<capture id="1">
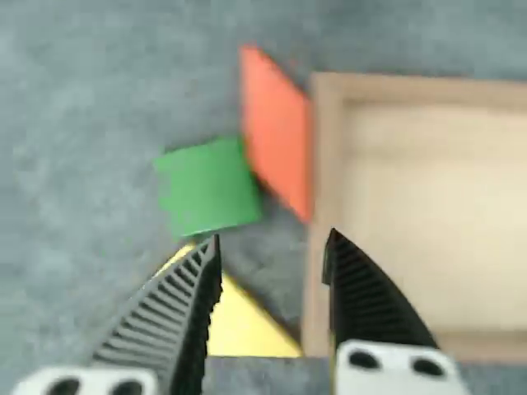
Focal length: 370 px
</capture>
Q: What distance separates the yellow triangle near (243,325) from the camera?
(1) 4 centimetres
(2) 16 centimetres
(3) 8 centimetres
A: 2
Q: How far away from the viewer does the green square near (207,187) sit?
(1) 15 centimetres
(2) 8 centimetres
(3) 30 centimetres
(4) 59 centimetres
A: 1
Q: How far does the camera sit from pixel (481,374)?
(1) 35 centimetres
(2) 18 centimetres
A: 2
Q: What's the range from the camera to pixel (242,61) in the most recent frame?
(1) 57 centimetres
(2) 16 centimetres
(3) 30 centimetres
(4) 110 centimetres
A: 2
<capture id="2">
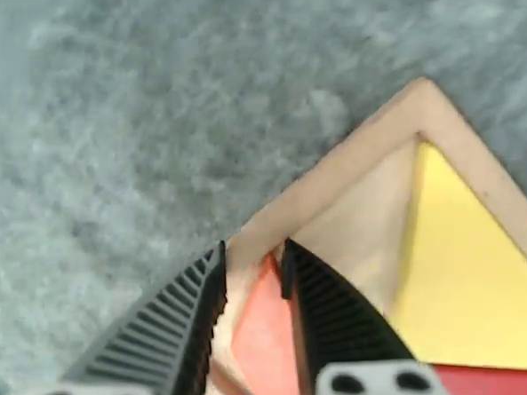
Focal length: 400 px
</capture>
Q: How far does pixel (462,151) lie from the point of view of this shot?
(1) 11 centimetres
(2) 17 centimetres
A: 1
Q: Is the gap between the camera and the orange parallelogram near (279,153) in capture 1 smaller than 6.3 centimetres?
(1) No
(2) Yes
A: 1
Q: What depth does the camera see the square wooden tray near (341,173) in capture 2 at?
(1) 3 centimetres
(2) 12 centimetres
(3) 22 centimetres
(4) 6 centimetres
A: 2
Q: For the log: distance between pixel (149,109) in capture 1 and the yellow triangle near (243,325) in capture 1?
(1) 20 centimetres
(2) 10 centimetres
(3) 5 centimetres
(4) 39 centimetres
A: 2
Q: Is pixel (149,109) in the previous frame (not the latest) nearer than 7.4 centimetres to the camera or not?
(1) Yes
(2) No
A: 2
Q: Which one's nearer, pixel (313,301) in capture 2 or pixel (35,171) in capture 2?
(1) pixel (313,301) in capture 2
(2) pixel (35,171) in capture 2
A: 1
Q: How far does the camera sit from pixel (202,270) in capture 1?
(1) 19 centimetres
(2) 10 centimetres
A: 2
